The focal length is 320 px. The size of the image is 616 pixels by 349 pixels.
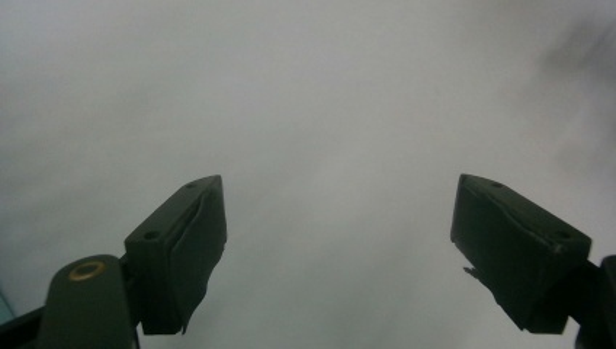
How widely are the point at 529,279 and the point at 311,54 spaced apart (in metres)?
0.170

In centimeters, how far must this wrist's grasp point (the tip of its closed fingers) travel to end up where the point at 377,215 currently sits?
7.5

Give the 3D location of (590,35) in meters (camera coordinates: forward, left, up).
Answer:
(0.268, -0.241, 0.119)

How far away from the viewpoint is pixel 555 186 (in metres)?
0.216

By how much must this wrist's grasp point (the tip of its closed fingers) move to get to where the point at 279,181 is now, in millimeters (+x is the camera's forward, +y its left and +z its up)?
(59, 25, 4)

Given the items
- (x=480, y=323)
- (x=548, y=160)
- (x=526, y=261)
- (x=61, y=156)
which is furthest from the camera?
(x=548, y=160)

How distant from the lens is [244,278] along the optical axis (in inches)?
6.13

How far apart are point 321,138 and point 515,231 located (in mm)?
125

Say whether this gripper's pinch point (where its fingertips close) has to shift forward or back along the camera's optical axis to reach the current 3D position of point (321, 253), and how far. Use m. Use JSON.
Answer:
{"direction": "forward", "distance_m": 0.054}

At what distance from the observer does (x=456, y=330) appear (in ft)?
0.568

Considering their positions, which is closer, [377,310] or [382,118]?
[377,310]

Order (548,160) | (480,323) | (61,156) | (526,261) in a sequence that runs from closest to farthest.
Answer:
(526,261), (61,156), (480,323), (548,160)

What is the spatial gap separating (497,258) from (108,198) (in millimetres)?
161

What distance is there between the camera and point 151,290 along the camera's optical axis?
0.216 ft

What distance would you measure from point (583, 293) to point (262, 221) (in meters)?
0.129

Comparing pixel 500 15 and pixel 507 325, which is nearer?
pixel 507 325

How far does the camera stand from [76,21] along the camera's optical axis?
17.0cm

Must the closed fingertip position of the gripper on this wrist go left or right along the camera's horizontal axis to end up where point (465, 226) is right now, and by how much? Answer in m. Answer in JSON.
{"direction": "right", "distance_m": 0.035}

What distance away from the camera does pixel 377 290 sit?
0.169 m

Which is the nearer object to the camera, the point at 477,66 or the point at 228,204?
the point at 228,204

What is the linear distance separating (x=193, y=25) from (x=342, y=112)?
102 mm

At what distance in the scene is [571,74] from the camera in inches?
9.83

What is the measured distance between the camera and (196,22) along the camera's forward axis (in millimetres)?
186

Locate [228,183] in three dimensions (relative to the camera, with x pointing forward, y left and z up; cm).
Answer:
(16.6, 4.2, -0.5)

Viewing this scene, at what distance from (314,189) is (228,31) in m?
0.109

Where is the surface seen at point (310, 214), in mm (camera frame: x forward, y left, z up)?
(172, -1, -22)

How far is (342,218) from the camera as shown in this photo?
0.175m
